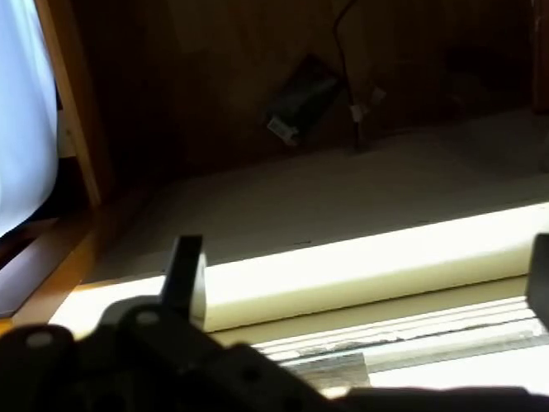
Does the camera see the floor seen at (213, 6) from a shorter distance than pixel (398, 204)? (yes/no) no
